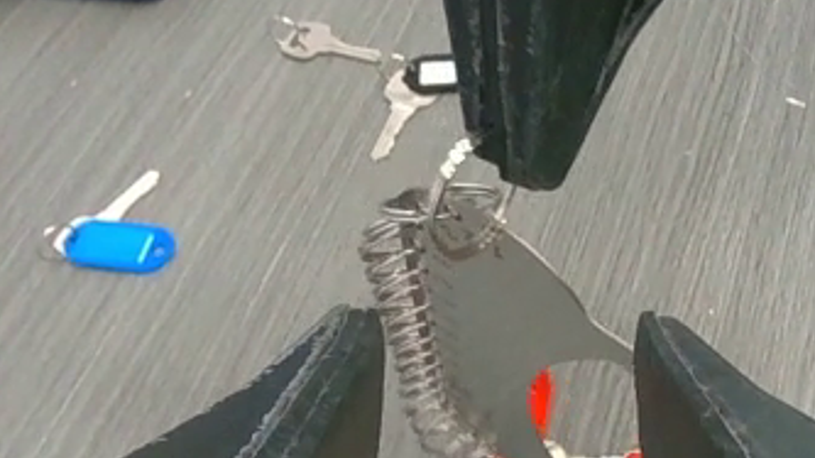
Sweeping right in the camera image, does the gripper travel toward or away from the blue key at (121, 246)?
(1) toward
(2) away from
2
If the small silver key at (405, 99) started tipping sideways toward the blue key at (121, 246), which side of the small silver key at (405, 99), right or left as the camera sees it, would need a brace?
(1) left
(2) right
1
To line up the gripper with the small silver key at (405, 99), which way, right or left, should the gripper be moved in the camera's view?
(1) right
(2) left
2
